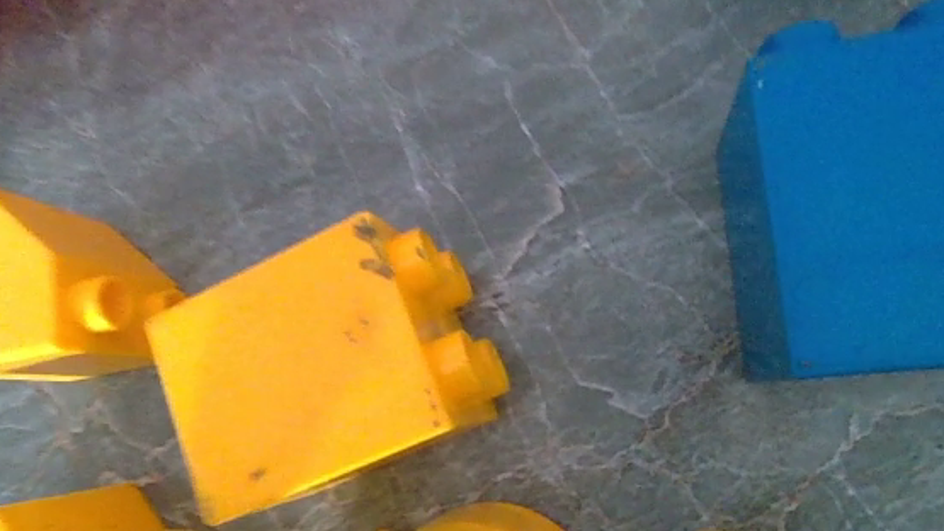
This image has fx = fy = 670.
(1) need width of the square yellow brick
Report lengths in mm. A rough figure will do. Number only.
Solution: 32
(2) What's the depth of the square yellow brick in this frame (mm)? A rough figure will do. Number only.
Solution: 90
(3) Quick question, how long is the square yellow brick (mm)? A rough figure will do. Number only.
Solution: 50
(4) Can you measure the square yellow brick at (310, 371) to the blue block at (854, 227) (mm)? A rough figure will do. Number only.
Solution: 68
